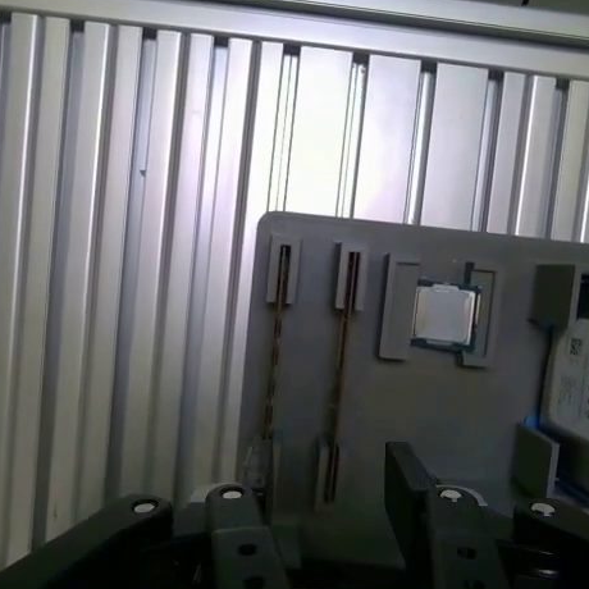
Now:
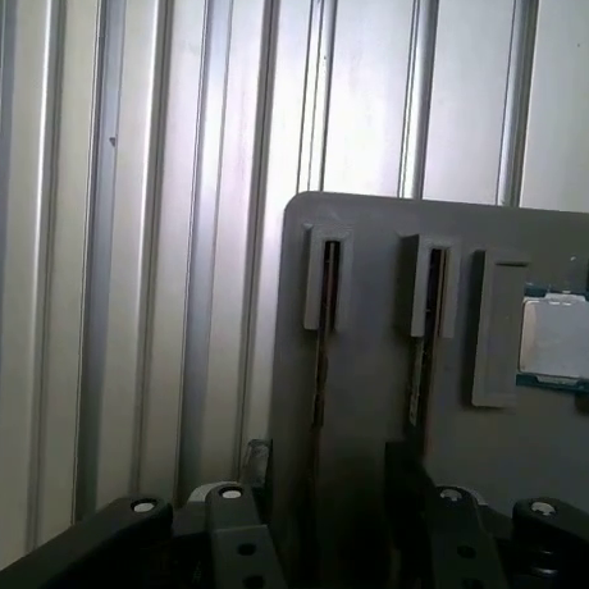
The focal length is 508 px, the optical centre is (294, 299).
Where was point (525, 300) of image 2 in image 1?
[419, 288]
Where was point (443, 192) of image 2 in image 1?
[366, 213]
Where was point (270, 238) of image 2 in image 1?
[247, 242]
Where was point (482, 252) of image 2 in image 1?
[388, 255]
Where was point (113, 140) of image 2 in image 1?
[143, 172]
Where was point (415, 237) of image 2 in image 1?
[341, 244]
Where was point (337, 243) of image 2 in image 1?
[288, 247]
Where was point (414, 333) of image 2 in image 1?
[337, 306]
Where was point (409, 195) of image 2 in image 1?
[343, 214]
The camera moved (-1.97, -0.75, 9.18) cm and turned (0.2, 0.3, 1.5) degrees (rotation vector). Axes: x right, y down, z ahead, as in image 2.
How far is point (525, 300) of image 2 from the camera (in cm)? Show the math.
Same point in image 1: (419, 288)
Lens distortion: small
Corrected for the turn = (419, 288) rotated by (-0.2, -0.3, -1.5) degrees = (416, 287)
Disparity in x = 416 - 525 = -109 px
Pixels from centre = 416 - 294 = 122 px
Depth = (focal length * move right - pixels from centre * move ahead) / disparity = (508 * (-1.97) - 122 * 9.18) / (-109) = (-1000.76 - 1119.96) / (-109) = -2120.72 / (-109) = 19.5 cm
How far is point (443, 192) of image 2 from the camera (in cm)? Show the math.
Same point in image 1: (366, 213)
Lens distortion: small
Corrected for the turn = (366, 213) rotated by (-0.2, -0.3, -1.5) degrees = (361, 213)
Disparity in x = 361 - 443 = -82 px
Pixels from centre = 361 - 294 = 67 px
Depth = (focal length * move right - pixels from centre * move ahead) / disparity = (508 * (-1.97) - 67 * 9.18) / (-82) = (-1000.76 - 615.06) / (-82) = -1615.82 / (-82) = 19.7 cm
